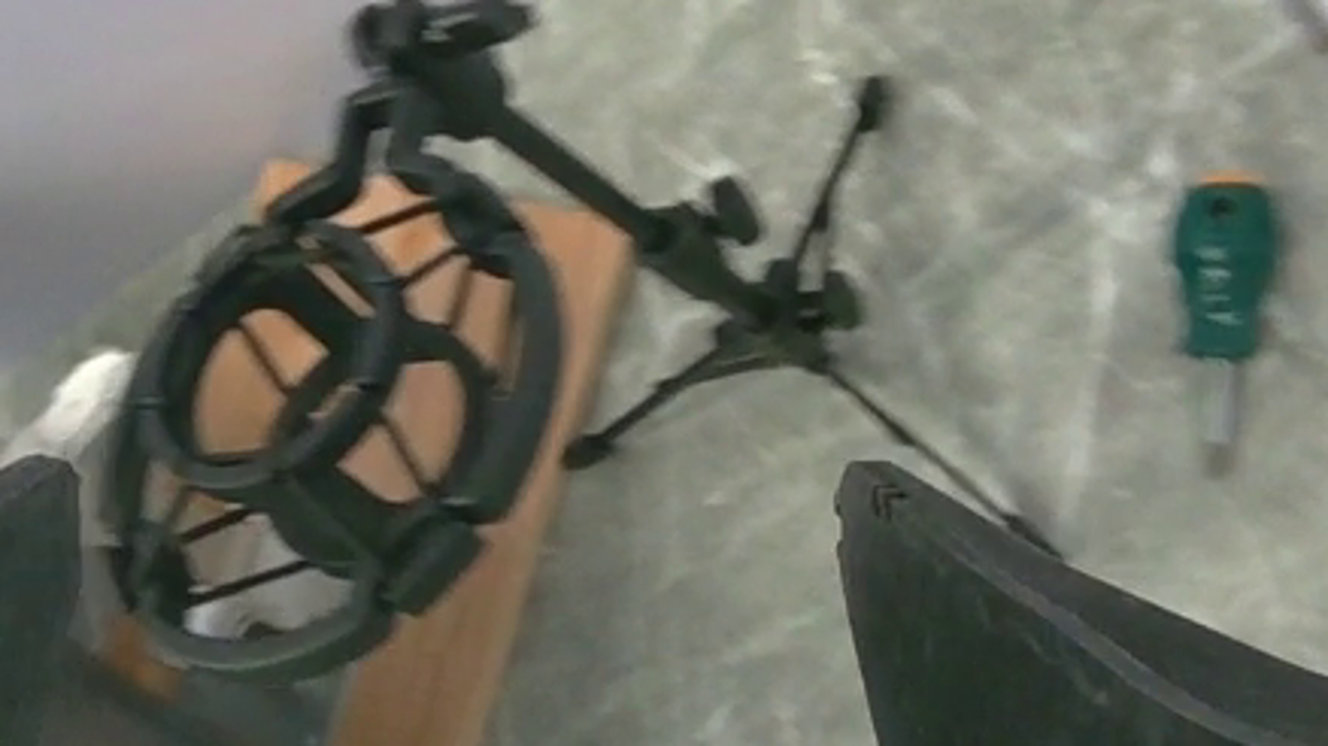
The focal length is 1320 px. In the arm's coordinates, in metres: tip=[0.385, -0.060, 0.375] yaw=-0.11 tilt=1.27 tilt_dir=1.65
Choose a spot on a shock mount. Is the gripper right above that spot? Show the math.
Shock mount: pixel (341, 413)
Spot straight below the gripper: (1074, 684)
Offset right in the image ~ -0.048 m
Offset up in the image ~ 0.024 m
Image right, in the arm's axes = (cos(yaw), sin(yaw)) = (cos(-0.11), sin(-0.11)) = (0.994, -0.110)
Image up, in the arm's axes = (-sin(yaw), cos(yaw)) = (0.110, 0.994)
Move = offset right * image right + offset up * image up = -0.048 * (0.994, -0.110) + 0.024 * (0.110, 0.994) = (-0.045, 0.029) m
New position = tip + move = (0.385, -0.060) + (-0.045, 0.029) = (0.340, -0.031) m
Length of the move = sqrt((-0.045)**2 + 0.029**2) = 0.054 m
Lined up (within 0.02 m)? 0.054 >= 0.02, so no
